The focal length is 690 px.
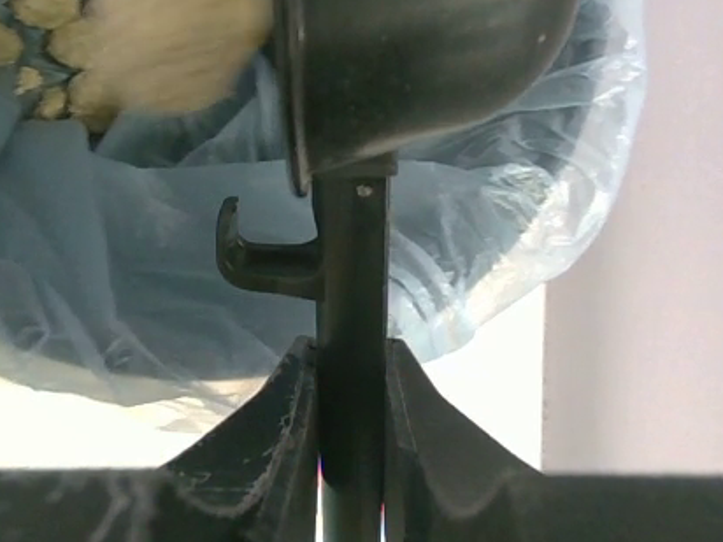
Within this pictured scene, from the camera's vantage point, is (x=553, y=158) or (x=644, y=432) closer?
(x=553, y=158)

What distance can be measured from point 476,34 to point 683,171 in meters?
0.481

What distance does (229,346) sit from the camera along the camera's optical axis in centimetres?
16.0

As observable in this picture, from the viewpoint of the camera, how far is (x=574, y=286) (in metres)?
0.602

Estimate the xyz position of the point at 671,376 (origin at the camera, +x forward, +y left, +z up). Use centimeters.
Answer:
(52.6, -23.9, -8.1)

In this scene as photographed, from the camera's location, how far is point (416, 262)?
0.598 feet

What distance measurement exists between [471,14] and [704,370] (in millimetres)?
493

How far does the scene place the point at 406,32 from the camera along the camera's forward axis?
8.5 centimetres

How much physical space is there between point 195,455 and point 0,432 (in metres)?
0.348

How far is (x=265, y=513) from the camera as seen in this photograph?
0.062 m

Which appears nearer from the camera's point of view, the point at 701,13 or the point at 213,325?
the point at 213,325

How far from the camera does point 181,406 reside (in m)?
0.151

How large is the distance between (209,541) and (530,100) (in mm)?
192

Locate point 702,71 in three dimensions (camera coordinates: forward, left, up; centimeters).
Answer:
(49.1, -24.7, 14.5)

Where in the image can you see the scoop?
(427, 2)

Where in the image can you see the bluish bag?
(6, 248)

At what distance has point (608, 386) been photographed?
1.901 ft

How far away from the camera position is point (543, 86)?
21.1cm
